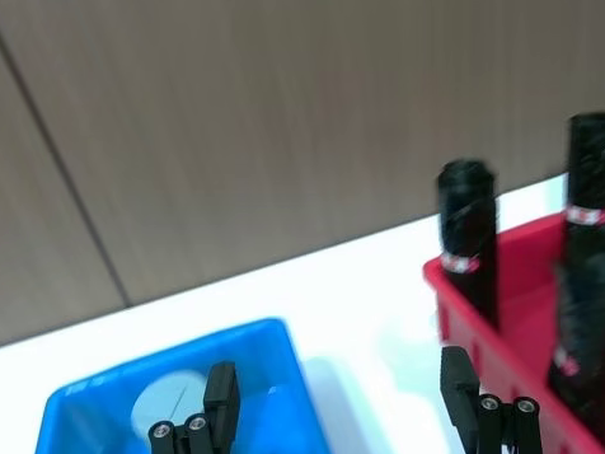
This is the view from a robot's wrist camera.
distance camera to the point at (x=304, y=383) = 33 cm
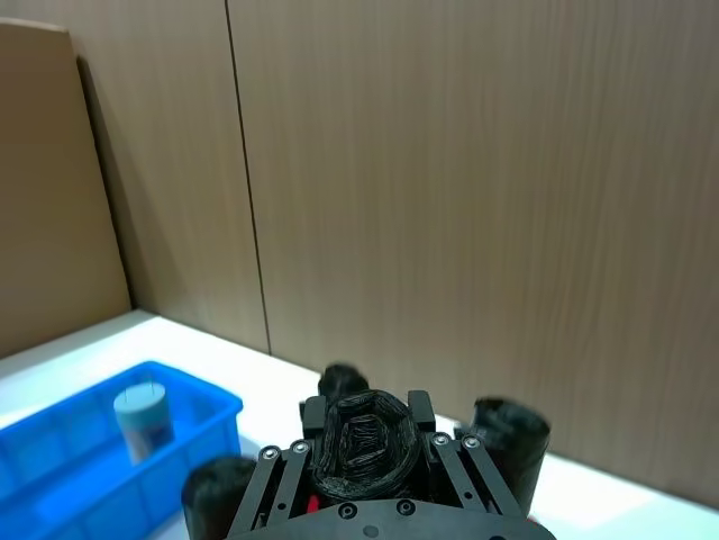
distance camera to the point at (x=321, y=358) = 62 cm
